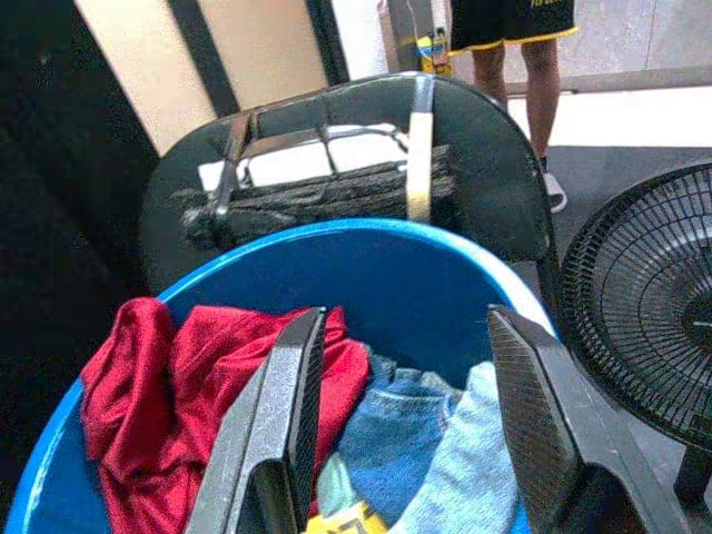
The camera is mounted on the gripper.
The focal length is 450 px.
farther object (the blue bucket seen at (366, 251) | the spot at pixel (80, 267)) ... the spot at pixel (80, 267)
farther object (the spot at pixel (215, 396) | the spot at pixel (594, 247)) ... the spot at pixel (594, 247)
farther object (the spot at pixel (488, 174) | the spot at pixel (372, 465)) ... the spot at pixel (488, 174)
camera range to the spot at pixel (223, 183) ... 46 cm
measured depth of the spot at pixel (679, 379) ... 48 cm
